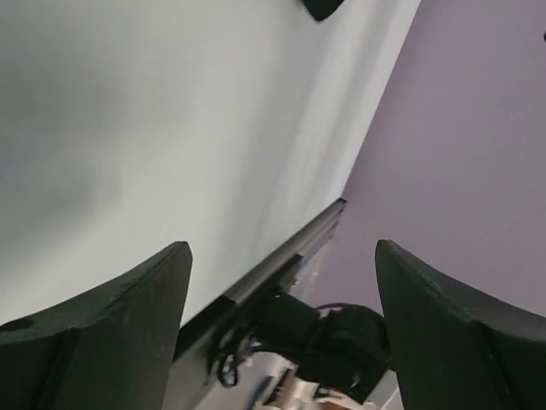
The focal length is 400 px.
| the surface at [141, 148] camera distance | 16 centimetres. |
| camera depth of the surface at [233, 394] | 57 centimetres. |
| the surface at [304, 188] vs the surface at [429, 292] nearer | The surface at [429, 292]. |
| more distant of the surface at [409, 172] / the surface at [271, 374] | The surface at [271, 374]. |
